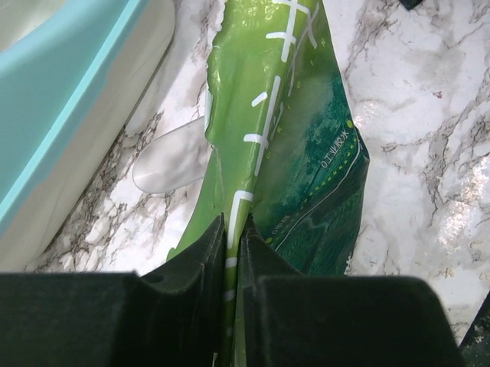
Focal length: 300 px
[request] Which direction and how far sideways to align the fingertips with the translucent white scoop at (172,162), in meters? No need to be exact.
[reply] 0.08 m left, more or less.
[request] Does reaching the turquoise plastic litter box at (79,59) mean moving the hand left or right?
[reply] For the turquoise plastic litter box at (79,59), it's left.
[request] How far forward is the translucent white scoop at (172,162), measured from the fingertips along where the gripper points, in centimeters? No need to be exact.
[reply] Close to 17 cm.
